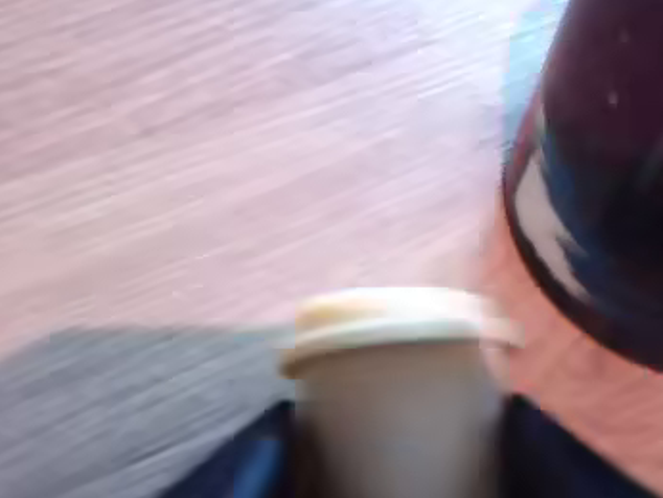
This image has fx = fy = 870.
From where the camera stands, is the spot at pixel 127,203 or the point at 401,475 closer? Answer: The point at 401,475
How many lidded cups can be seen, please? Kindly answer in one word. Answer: One
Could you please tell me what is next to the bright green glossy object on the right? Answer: The glossy object on the right is actually very dark, not bright green, and a lidded cup is next to it.
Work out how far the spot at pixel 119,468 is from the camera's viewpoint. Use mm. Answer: 136 millimetres
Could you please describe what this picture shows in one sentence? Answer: A blurry close-up shows a beige cup with a pale lid between dark gripper fingers, with a glossy dark rounded object to the right over a streaky, wood-like surface.
